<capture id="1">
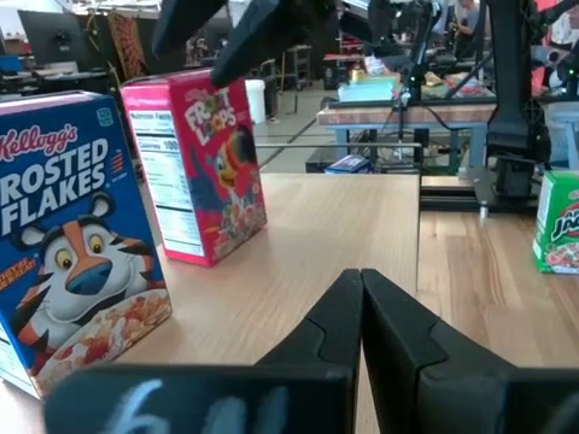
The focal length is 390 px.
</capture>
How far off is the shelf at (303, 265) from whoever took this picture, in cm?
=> about 26.4 cm
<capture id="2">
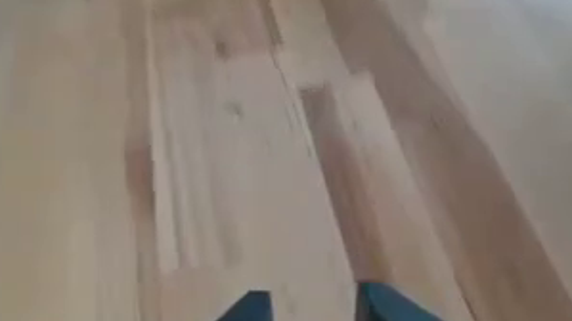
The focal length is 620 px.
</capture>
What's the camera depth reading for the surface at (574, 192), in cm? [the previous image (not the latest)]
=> about 41.4 cm
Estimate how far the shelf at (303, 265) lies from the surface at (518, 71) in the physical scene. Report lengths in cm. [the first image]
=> about 46.2 cm
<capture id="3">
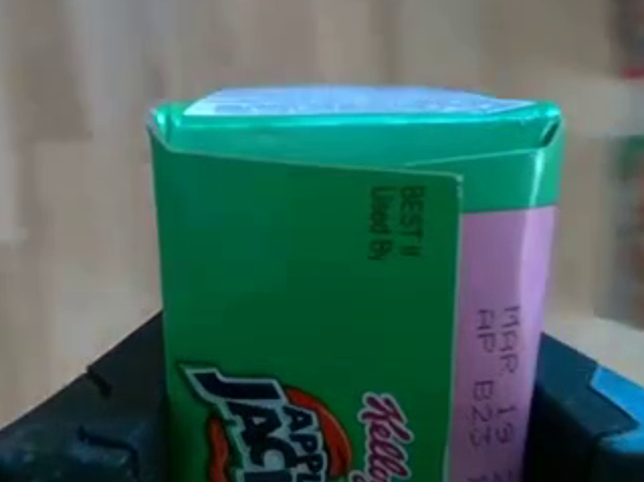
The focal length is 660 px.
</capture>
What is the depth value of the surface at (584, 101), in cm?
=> about 26.1 cm
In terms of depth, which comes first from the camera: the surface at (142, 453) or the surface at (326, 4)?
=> the surface at (142, 453)
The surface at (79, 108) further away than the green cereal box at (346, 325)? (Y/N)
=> Y
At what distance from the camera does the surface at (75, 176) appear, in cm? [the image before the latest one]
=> about 33.5 cm
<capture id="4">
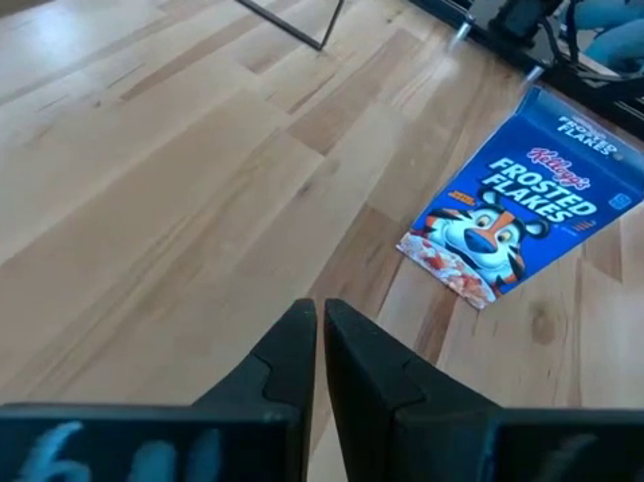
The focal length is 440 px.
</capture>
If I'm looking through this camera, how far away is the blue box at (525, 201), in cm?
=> about 24.5 cm
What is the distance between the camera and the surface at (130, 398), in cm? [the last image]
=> about 19.0 cm
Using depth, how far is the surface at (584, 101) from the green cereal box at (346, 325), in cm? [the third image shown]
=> about 22.8 cm
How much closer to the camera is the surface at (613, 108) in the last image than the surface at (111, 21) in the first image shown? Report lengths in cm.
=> 437.8 cm
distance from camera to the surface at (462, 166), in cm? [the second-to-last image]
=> about 6.2 cm
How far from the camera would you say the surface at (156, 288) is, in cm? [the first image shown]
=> about 22.4 cm
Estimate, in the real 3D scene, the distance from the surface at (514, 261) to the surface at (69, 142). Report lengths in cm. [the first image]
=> about 51.4 cm
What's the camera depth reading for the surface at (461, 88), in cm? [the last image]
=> about 49.6 cm
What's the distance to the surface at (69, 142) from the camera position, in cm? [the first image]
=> about 17.2 cm
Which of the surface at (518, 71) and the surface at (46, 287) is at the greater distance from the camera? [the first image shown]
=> the surface at (518, 71)
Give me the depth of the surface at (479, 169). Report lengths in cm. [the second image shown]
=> about 32.2 cm
